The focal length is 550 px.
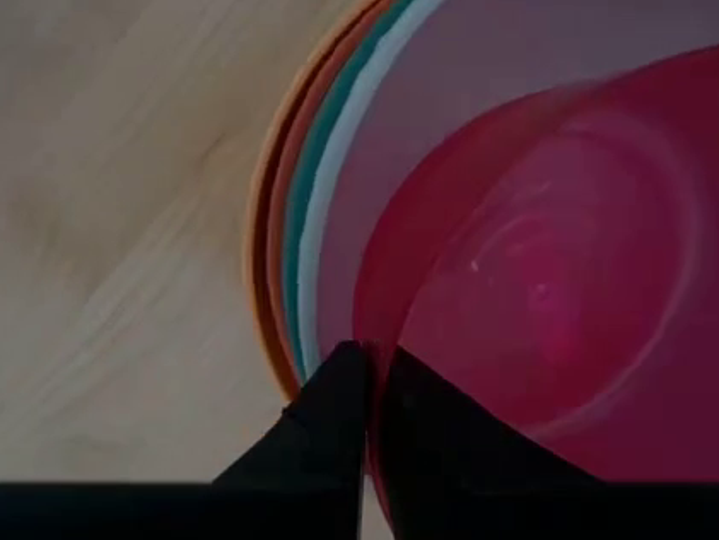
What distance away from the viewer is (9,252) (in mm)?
169

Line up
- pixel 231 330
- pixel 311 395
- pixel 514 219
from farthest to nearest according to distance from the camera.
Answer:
pixel 231 330, pixel 514 219, pixel 311 395

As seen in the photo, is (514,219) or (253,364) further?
(253,364)

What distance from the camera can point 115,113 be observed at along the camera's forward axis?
0.17 metres

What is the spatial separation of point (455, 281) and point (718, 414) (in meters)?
0.08

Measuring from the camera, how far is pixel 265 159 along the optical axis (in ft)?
0.61

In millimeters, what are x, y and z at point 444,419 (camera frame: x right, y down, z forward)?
(11, 19, 73)

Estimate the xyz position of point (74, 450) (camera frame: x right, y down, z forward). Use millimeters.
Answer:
(-103, 65, 191)

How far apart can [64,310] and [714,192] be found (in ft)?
0.63

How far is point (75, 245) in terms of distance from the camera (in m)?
0.17

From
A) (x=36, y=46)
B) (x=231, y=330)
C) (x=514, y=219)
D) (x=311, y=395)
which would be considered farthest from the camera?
(x=231, y=330)

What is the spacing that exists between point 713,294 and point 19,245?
202 millimetres

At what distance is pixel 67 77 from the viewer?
0.537 ft

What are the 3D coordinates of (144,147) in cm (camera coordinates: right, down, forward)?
(-7.1, -4.0, 17.6)

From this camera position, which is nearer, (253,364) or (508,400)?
(508,400)

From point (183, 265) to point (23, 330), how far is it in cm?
5.7

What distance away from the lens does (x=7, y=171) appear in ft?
0.54

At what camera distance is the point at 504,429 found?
0.07 meters

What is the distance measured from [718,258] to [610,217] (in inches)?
1.24

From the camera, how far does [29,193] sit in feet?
0.55

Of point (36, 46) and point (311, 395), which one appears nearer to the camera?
point (311, 395)

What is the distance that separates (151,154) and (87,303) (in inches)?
2.17

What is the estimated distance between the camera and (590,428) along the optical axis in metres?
0.15
